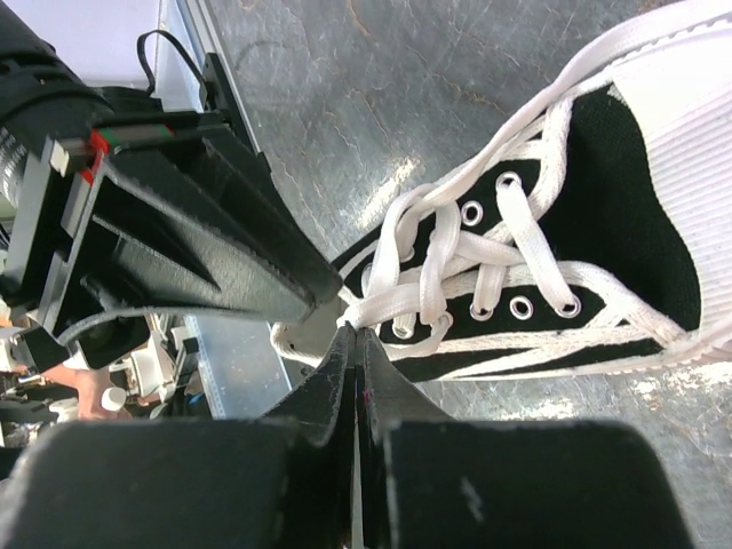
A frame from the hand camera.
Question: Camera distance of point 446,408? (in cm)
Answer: 27.5 cm

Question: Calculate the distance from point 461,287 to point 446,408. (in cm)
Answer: 13.8 cm

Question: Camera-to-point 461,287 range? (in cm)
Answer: 16.2 cm

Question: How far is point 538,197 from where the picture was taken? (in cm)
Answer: 14.0 cm

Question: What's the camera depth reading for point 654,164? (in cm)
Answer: 12.1 cm

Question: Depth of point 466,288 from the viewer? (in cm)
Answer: 16.2 cm

